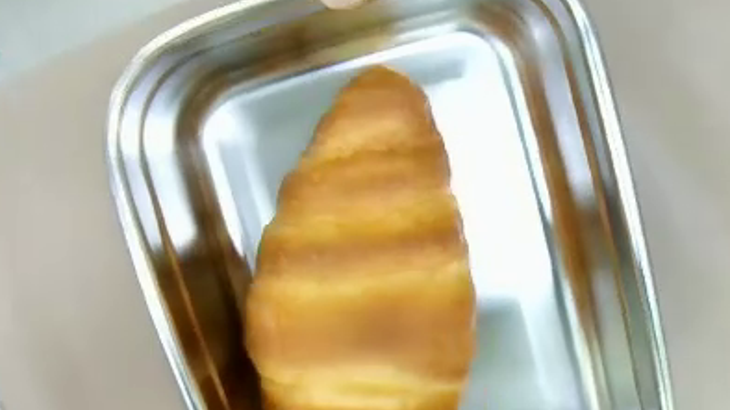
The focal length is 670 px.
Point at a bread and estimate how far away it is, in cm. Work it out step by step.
Pixel: (364, 290)
Edges: (247, 300), (475, 300)
Span in pixels = 475 - 247 = 228 px
Real span: about 6.5 cm
Depth = focal length * real span / span in pixels = 670 * 6.5 / 228 = 19.1 cm
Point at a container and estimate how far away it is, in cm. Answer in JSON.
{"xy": [640, 383], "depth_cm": 19.0}
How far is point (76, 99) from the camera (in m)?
0.199
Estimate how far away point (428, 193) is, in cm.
18.2
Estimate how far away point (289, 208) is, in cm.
18.8
